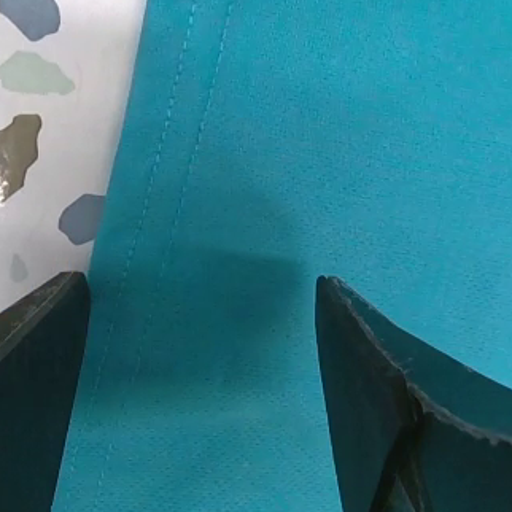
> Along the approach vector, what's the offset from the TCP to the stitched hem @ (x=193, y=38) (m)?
Estimated 0.040 m.
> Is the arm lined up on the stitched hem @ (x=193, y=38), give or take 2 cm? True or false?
False.
